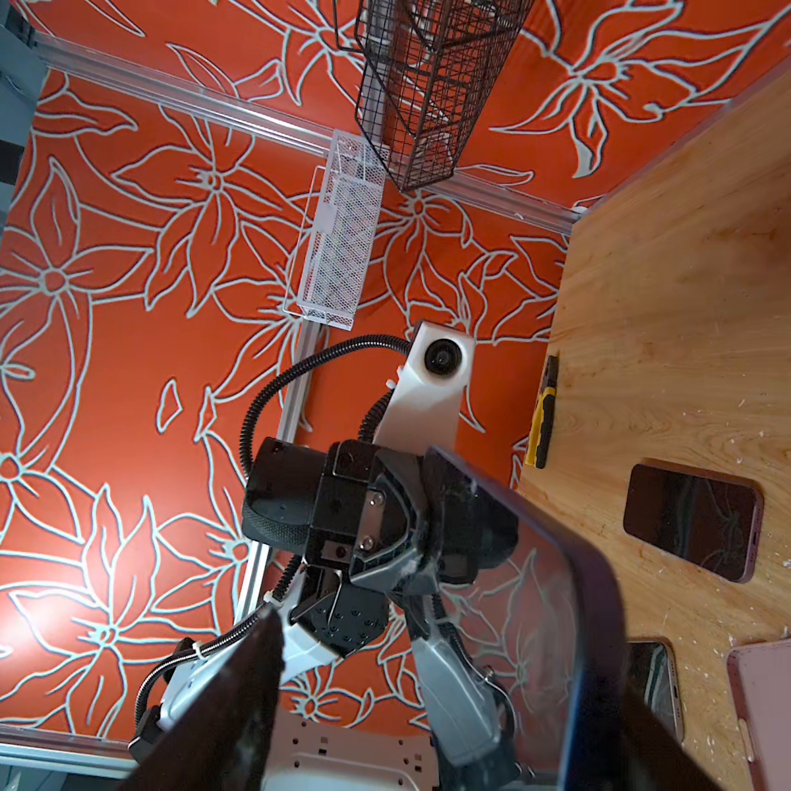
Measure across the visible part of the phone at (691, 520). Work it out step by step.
Real size ≈ 7.5 cm
Endpoints: (684, 559), (702, 470)
Apparent size = sqrt((702 - 684)^2 + (559 - 470)^2) = 91 px
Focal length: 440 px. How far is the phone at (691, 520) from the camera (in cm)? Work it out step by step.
Distance = focal length * real size / apparent size = 440 * 7.5 / 91 = 36.3 cm
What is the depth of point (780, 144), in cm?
40.0
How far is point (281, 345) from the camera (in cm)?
78.3
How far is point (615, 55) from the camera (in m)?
0.49
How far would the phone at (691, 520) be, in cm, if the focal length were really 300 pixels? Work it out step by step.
Distance = focal length * real size / apparent size = 300 * 7.5 / 91 = 24.7 cm
